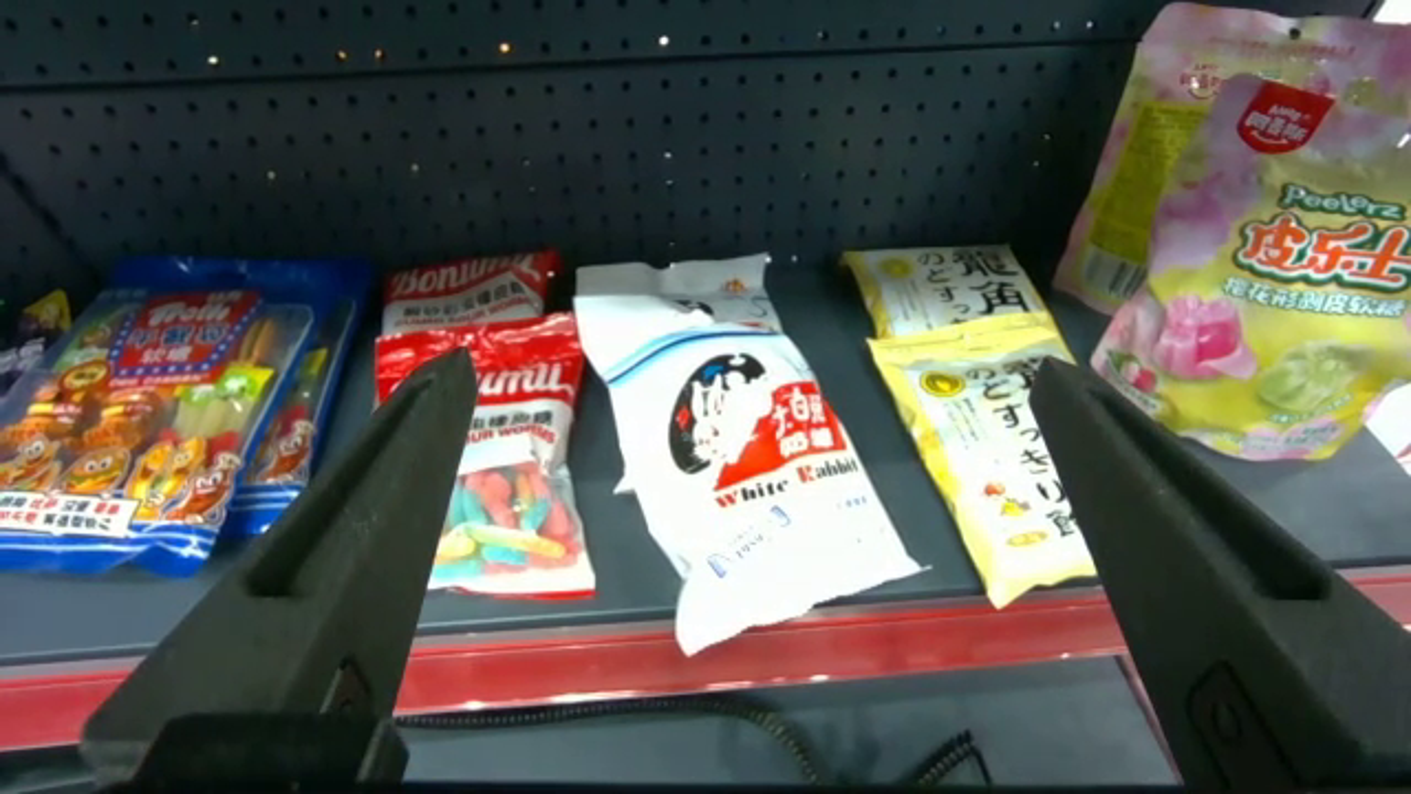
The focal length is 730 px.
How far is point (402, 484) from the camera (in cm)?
9.4
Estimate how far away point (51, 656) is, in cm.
34.3
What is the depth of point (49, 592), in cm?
36.2
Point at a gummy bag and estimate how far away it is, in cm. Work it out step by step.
Pixel: (1257, 342)
Endpoints: (1214, 449), (1365, 108)
Size in the image = sqrt((1365 - 1214)**2 + (449 - 108)**2) = 373 px
Actual size ~ 19.1 cm
Distance from the camera = focal length * actual size / size in the image = 730 * 19.1 / 373 = 37.4 cm
